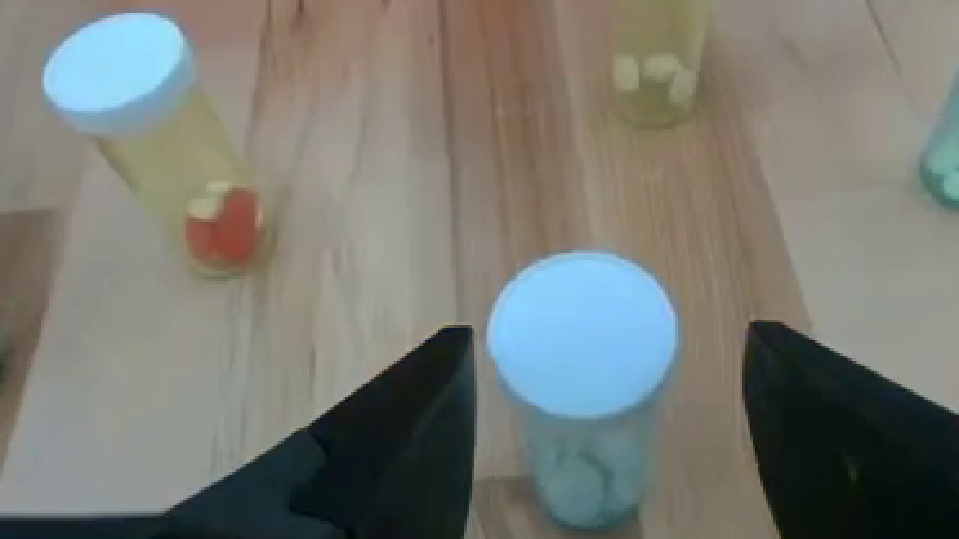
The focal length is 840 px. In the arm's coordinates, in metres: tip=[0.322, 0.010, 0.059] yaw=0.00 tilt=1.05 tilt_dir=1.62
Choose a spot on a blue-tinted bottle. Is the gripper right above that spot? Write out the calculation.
Blue-tinted bottle: at (583, 385)
Spot straight below the gripper: (619, 367)
Gap right in the image ≈ -0.005 m
Gap up in the image ≈ -0.002 m
Image right, in the arm's axes = (cos(yaw), sin(yaw)) = (cos(0.00), sin(0.00)) = (1.000, 0.000)
Image up, in the arm's axes = (-sin(yaw), cos(yaw)) = (0.000, 1.000)
Move = gap right × image right + gap up × image up = -0.005 × (1.000, 0.000) + (-0.002) × (0.000, 1.000) = (-0.005, -0.002) m
Target = tip + move = (0.322, 0.010) + (-0.005, -0.002) = (0.317, 0.008) m
Distance to move = √((-0.005)² + (-0.002)²) = 0.005 m
Lined up (within 0.02 m)? 0.005 < 0.02, so yes
